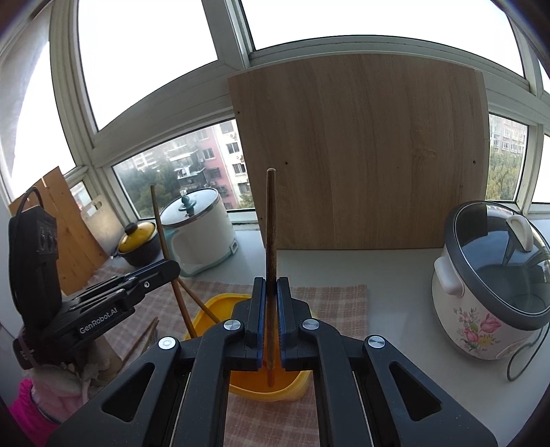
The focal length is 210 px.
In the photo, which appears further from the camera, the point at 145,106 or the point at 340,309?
the point at 145,106

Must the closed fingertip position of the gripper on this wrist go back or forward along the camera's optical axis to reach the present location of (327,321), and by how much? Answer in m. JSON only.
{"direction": "forward", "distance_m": 0.199}

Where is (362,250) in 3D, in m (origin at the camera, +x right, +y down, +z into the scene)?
(0.208, 0.049, 0.446)

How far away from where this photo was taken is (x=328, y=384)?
0.045 meters

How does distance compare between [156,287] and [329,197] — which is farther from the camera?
[329,197]

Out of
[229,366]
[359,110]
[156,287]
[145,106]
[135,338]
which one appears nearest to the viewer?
[229,366]

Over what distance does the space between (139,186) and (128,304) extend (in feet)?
2.530

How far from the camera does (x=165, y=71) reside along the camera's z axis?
1.298 ft

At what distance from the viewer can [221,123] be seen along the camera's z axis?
19.35 inches

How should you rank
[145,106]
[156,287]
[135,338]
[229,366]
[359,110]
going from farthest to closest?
1. [145,106]
2. [135,338]
3. [359,110]
4. [156,287]
5. [229,366]

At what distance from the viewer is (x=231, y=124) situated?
499 millimetres

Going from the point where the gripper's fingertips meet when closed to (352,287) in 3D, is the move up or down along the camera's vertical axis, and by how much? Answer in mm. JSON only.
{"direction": "down", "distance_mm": 75}

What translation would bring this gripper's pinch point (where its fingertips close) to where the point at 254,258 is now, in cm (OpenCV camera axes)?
(-4.1, 3.5, 38.2)

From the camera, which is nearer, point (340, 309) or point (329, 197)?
point (340, 309)

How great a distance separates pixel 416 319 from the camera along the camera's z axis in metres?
0.277

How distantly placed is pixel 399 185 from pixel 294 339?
393 millimetres

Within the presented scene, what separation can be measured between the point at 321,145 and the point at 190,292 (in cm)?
32.9

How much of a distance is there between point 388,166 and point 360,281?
229mm

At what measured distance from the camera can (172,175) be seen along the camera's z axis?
65.1 centimetres

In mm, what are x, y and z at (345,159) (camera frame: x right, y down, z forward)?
(141, -131, 365)

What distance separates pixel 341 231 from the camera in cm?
44.2

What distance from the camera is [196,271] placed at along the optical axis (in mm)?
489

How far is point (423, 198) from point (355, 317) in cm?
27.0

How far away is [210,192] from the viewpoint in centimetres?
52.2

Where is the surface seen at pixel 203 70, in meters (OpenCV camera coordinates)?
(-0.152, -0.358, 0.361)

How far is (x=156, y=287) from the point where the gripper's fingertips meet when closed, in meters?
0.105

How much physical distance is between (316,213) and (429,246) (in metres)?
0.284
